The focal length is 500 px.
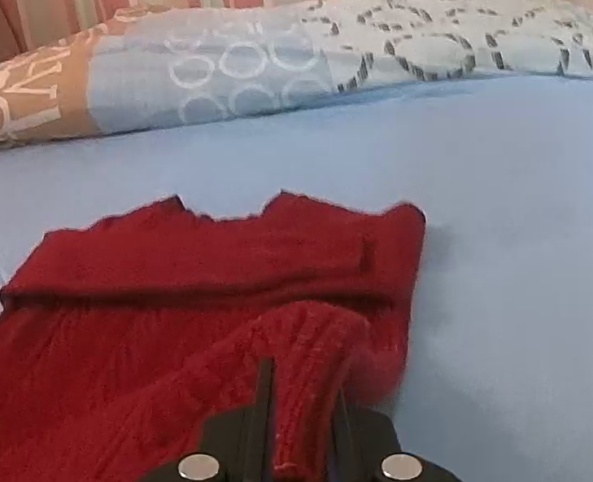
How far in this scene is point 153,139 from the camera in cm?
89.2

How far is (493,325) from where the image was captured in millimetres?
375

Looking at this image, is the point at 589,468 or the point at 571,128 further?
the point at 571,128

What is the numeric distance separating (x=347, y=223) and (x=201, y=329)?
18.9cm

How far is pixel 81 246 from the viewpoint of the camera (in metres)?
0.497

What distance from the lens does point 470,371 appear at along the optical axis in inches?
13.29

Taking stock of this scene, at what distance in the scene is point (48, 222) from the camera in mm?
655

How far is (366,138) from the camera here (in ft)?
2.430

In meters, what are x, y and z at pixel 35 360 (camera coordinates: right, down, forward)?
(-0.217, 0.099, 0.370)

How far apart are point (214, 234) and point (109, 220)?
18.0cm

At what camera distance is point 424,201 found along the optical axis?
1.835 feet

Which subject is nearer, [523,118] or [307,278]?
[307,278]

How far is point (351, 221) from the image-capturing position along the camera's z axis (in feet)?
1.615

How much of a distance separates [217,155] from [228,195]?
5.98 inches

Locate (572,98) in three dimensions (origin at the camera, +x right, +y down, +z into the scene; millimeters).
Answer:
(492, -255, 775)

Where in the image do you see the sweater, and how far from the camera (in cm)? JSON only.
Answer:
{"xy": [144, 345], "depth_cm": 37.7}

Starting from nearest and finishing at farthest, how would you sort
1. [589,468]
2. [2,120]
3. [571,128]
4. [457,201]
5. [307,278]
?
[589,468] < [307,278] < [457,201] < [571,128] < [2,120]

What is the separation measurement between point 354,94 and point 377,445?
854 millimetres
